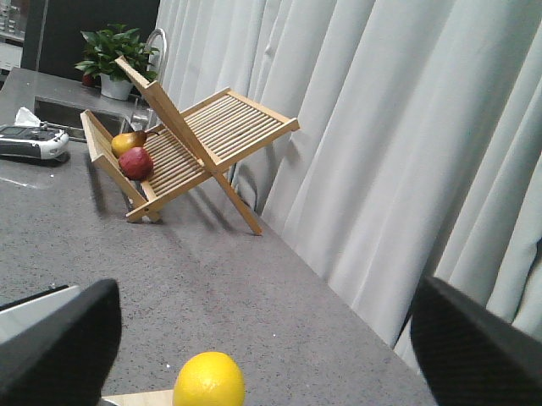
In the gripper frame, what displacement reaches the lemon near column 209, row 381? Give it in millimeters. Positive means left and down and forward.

[54, 211, 187]

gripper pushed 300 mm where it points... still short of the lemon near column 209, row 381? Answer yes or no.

no

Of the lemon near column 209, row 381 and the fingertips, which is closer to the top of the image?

the fingertips

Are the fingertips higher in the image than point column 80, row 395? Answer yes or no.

yes

